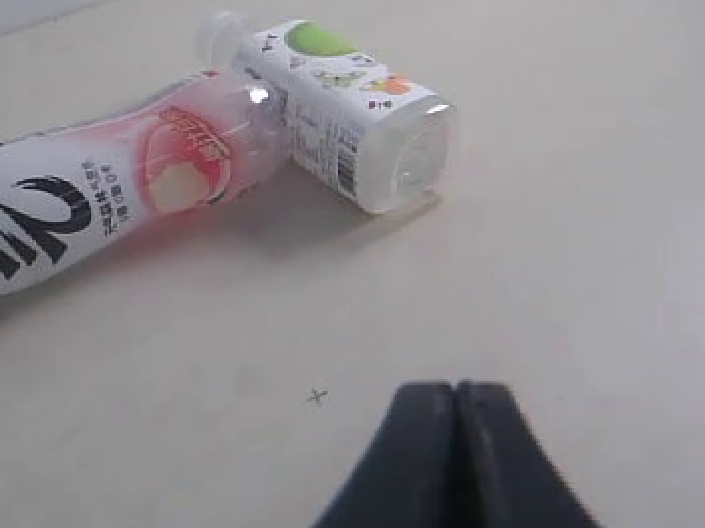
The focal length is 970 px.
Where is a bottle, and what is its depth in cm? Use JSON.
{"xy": [4, 217], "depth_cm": 42.0}
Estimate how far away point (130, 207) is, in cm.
45.8
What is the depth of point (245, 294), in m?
0.466
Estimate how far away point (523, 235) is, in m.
0.507
